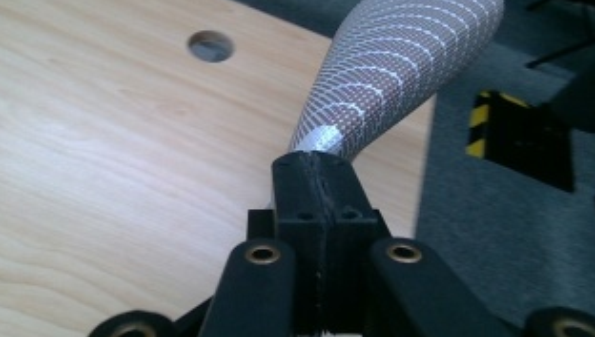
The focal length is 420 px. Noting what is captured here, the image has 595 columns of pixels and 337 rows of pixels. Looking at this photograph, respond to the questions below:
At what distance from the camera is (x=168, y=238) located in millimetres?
317

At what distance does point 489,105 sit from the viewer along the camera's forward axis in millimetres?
1500

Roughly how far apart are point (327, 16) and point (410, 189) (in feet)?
4.26

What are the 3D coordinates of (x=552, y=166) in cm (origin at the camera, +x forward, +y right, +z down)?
(141.6, 84.1, -0.7)

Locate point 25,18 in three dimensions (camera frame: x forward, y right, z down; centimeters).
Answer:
(39.3, -27.2, -15.1)

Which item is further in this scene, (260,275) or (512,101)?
(512,101)

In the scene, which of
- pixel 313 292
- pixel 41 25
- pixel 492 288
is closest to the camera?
pixel 313 292

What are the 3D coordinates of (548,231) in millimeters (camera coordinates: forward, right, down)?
(1296, 755, 189)

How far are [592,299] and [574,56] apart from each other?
44.35 inches

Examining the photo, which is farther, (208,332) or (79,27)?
(79,27)

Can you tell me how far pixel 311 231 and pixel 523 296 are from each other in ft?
4.21

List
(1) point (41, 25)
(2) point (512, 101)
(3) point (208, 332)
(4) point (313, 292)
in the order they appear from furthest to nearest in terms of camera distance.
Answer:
(2) point (512, 101) > (1) point (41, 25) > (4) point (313, 292) > (3) point (208, 332)

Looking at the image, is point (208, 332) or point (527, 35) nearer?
point (208, 332)

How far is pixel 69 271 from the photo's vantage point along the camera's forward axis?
0.943 feet

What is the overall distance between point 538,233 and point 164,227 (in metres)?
1.28

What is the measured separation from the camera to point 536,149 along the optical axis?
1441mm

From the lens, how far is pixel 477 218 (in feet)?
4.12

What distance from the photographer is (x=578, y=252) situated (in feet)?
4.21

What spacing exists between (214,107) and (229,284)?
1.139ft

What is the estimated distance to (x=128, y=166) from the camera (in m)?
0.34

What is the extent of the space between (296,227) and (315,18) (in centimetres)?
156.7

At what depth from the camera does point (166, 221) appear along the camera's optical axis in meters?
0.32

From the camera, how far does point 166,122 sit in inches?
14.60
